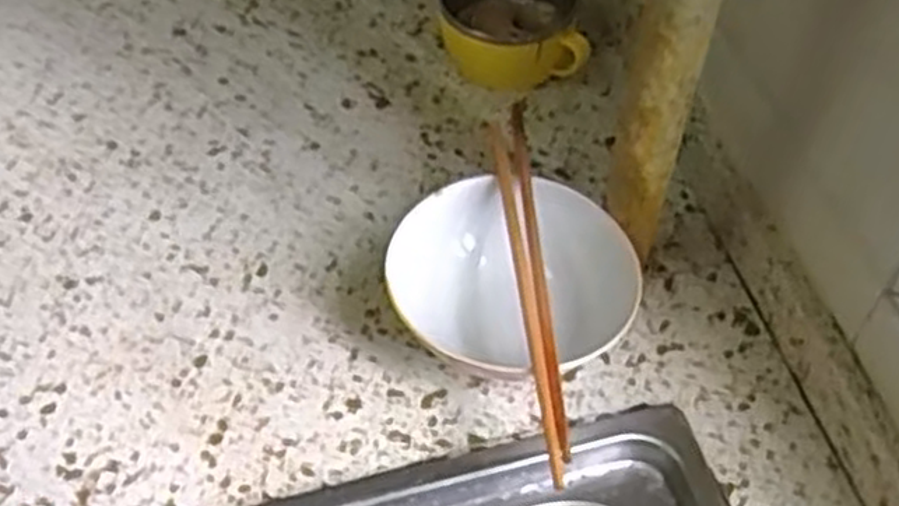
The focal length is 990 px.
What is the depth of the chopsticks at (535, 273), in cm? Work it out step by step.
Endpoints: (503, 118), (563, 480)
Real size ≈ 19.7 cm
Size in the image = √((563 − 503)² + (480 − 118)²) = 367 px
Depth = focal length × real size ÷ size in the image = 990 × 19.7 ÷ 367 = 53.1 cm
